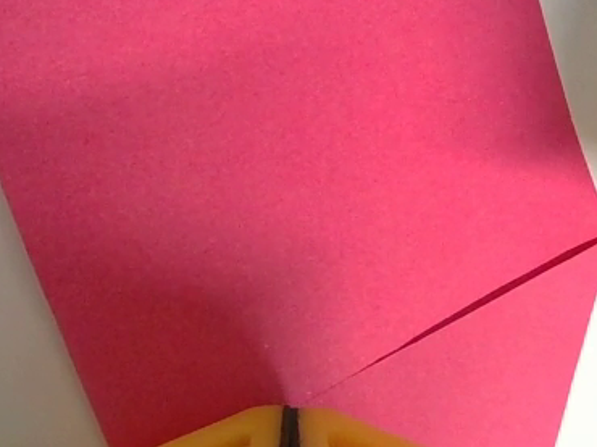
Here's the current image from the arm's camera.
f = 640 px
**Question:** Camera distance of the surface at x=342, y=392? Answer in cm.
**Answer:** 10.1 cm.

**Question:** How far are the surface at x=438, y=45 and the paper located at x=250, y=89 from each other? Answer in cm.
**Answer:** 3.4 cm.

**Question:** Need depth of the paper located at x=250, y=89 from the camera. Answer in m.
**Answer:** 0.094 m.

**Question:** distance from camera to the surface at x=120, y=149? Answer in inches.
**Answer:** 3.4 in.

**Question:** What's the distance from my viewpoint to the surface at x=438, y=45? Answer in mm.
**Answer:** 107 mm.

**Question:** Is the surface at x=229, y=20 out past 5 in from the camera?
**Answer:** No.

